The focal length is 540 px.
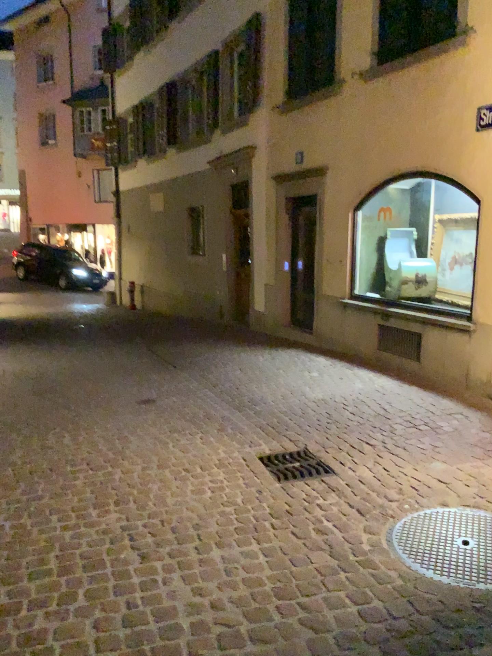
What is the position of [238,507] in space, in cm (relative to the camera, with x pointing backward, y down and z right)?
(-293, 101, -4)

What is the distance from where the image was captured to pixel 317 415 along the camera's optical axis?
4527 mm

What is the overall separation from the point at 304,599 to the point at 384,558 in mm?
483

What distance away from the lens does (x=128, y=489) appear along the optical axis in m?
3.13

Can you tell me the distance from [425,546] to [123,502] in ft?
5.15

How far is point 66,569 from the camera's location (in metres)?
2.31

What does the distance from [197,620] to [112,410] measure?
2.85 metres

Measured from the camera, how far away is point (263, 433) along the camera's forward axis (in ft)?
13.7

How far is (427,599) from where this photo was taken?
214 cm

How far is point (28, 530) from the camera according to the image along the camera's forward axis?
263 cm

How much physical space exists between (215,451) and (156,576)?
156 cm

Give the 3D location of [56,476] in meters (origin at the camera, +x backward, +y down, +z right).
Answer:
(-3.30, 0.95, -1.15)

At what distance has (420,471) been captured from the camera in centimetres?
336

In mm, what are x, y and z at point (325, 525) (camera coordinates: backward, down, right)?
(-2727, 1028, 404)

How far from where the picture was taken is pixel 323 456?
3.67 meters

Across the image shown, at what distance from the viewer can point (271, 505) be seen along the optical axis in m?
2.96
